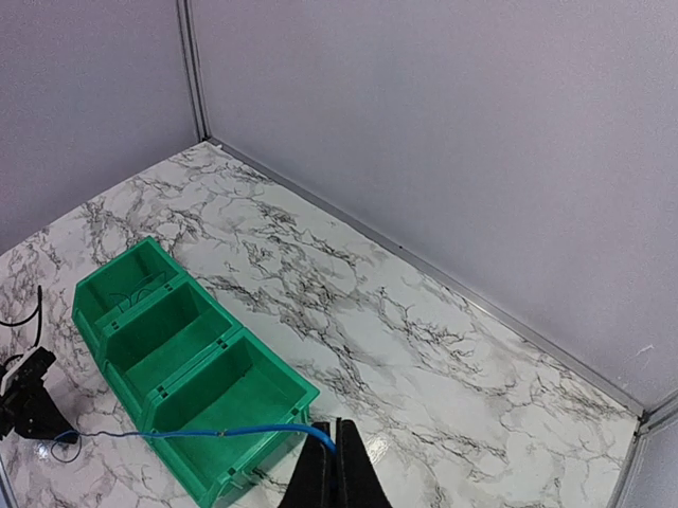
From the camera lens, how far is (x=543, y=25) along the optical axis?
28.9 centimetres

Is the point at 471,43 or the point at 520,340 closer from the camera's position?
the point at 471,43

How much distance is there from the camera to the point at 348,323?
51.5 centimetres

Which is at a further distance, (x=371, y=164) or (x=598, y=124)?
(x=371, y=164)

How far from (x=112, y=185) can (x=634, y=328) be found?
111.5cm

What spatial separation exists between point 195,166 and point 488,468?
0.82 m

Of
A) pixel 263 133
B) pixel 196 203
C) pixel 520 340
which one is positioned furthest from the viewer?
pixel 263 133

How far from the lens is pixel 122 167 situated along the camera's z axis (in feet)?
2.71

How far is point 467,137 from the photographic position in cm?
43.7

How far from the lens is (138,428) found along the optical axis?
0.35 metres

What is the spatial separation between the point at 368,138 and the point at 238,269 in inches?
11.68

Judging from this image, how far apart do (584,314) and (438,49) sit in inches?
16.19

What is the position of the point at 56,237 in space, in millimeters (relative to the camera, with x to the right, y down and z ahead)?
(-591, -29, 637)

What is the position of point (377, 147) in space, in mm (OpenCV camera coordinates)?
(75, -163, 557)

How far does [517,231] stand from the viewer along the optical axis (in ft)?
1.48

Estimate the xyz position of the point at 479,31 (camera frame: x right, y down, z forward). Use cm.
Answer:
(17.2, -25.3, 34.5)

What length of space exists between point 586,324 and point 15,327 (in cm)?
92.9

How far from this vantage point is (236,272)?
57.8cm

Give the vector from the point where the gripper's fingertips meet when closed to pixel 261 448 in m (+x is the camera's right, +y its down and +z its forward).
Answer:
(-0.068, 0.139, 0.222)

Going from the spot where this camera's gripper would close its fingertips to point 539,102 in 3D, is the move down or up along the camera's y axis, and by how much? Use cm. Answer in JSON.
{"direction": "up", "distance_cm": 21.9}

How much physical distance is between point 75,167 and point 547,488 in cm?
108.5

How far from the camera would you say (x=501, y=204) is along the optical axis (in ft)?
1.48

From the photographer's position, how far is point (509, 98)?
36.8 centimetres

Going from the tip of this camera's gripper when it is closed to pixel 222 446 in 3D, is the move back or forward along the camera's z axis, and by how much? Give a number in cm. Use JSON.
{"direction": "forward", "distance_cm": 28.4}

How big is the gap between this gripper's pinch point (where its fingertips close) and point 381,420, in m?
0.36

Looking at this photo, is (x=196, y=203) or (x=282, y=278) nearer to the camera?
(x=282, y=278)

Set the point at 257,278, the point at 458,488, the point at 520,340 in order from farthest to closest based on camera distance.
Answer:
the point at 257,278 → the point at 520,340 → the point at 458,488
